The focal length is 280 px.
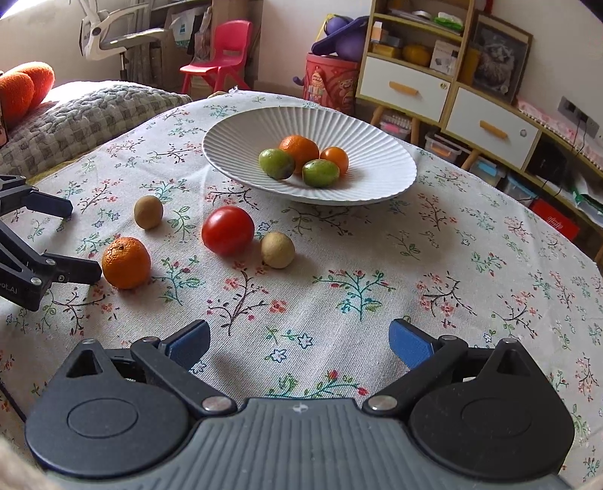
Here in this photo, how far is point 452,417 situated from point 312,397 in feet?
0.334

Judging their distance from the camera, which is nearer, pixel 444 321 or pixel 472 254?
pixel 444 321

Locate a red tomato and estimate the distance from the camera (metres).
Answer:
(228, 231), 0.184 metres

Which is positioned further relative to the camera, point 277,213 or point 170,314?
point 277,213

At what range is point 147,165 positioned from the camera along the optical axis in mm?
266

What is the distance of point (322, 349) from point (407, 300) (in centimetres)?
7.3

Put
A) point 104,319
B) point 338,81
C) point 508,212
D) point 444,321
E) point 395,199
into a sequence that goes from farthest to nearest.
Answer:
point 338,81, point 508,212, point 395,199, point 444,321, point 104,319

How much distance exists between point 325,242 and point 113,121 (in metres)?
0.398

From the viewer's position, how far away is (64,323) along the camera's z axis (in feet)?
0.443

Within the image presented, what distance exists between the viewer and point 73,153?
0.296 meters

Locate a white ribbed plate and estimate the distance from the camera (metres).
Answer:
[371,150], 0.292 metres

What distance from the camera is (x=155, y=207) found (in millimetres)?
202

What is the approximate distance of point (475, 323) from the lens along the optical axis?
0.179 meters

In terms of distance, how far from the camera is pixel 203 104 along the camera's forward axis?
15.17 inches

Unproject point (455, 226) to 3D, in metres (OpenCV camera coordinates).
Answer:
(0.163, -0.031, 0.260)

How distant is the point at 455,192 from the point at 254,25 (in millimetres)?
1704

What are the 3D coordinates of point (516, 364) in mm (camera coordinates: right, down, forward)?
(69, 34, 64)

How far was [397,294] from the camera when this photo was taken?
18.8 cm

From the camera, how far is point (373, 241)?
223mm
